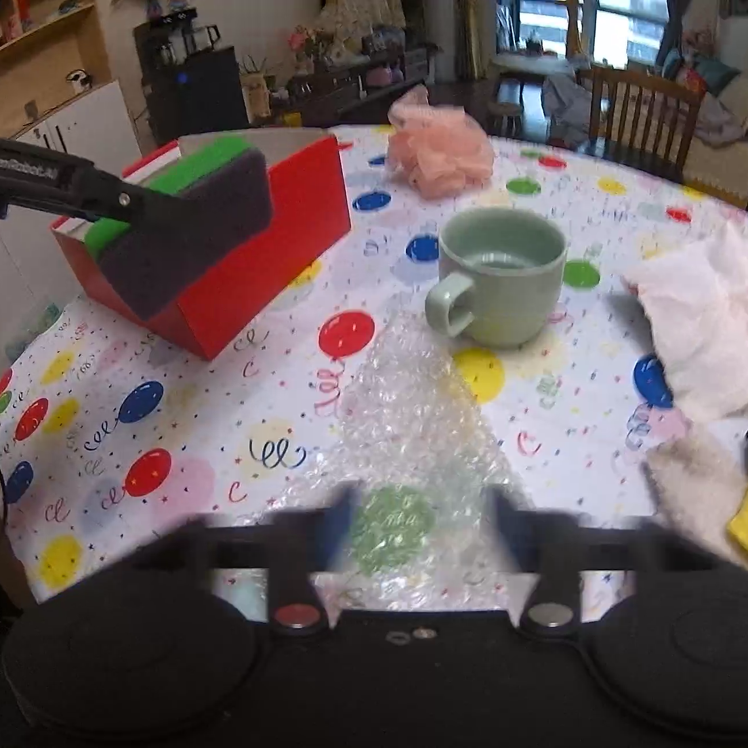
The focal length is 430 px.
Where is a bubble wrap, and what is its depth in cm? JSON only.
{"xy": [420, 447], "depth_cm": 25.2}
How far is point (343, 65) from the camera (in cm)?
254.1
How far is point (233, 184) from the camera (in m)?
0.18
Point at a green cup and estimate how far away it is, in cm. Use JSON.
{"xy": [503, 258], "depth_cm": 30.8}
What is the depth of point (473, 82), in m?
3.58
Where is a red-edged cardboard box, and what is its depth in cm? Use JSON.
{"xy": [219, 305], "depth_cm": 29.4}
